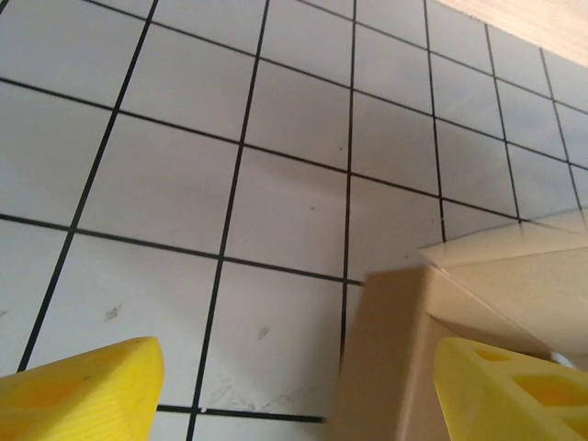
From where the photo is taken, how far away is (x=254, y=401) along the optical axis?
238mm

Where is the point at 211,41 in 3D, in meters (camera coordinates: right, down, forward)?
(-0.074, -0.167, 0.333)

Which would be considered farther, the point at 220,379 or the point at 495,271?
the point at 220,379

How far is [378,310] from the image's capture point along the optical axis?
20.4cm

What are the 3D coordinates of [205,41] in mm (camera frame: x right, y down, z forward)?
(-80, -166, 331)

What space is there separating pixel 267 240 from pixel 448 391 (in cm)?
20.6

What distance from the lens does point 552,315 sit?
0.700 ft

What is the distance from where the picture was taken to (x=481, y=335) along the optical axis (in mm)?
266

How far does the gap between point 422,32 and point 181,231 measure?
0.38m

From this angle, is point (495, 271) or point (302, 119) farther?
point (302, 119)

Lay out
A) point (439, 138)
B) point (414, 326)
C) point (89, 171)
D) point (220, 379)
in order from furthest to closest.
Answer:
point (439, 138), point (89, 171), point (220, 379), point (414, 326)

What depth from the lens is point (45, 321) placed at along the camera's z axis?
0.22 metres

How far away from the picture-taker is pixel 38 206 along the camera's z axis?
0.780 ft

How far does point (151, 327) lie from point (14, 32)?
9.76 inches

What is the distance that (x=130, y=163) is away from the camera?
26.8 centimetres

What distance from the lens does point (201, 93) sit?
1.017 ft

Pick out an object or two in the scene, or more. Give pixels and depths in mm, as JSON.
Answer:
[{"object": "box", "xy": [404, 368], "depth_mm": 174}]

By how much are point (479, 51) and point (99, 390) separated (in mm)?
553
